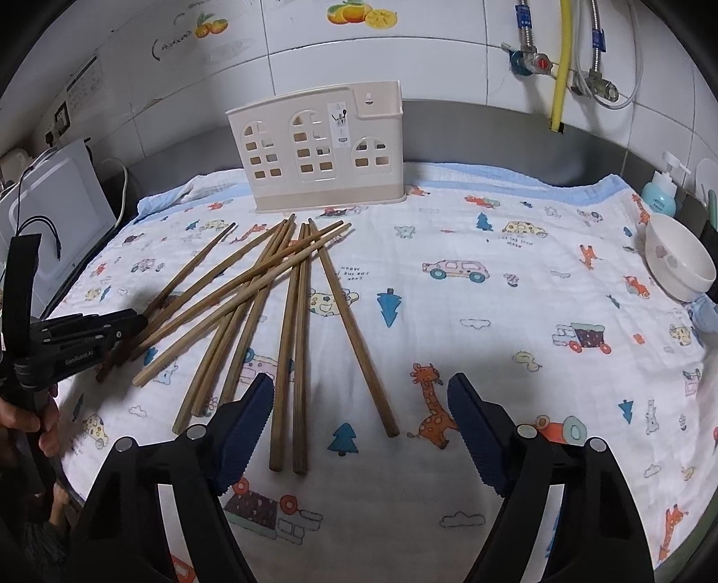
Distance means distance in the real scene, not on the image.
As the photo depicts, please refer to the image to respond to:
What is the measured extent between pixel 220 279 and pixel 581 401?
311 millimetres

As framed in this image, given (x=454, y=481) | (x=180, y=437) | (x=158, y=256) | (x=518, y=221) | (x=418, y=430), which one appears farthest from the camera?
(x=158, y=256)

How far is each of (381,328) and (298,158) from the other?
21.3 cm

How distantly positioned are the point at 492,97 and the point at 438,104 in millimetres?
96

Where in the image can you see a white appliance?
[54, 215]

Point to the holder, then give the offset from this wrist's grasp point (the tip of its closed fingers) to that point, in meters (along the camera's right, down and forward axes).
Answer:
[314, 148], offset (-0.047, -0.204, 0.130)

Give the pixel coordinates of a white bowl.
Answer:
[678,265]

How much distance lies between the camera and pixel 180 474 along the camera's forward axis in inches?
1.99

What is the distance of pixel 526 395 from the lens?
13.7 centimetres

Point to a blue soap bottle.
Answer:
(658, 195)

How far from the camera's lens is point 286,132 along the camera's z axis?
0.24 metres

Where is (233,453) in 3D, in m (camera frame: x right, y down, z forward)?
(-0.038, 0.045, 0.069)

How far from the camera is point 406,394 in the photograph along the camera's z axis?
0.15 m

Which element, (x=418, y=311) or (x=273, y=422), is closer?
(x=273, y=422)

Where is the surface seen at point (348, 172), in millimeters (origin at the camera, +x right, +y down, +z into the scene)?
(-11, -147, 280)

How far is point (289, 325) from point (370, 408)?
0.08 metres

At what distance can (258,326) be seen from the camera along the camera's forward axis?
0.645 ft

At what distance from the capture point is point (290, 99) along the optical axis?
214 mm

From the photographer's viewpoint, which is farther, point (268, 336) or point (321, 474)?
point (268, 336)

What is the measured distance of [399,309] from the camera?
19.4 centimetres

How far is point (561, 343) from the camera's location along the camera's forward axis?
0.513 ft
